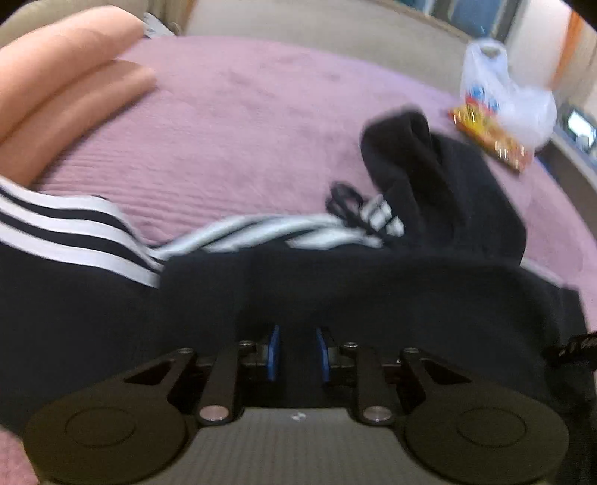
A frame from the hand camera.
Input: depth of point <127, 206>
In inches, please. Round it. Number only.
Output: 8
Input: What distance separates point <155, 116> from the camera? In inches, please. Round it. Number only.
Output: 12
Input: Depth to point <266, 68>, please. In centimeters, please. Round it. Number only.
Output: 54
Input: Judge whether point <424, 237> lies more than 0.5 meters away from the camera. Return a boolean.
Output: false
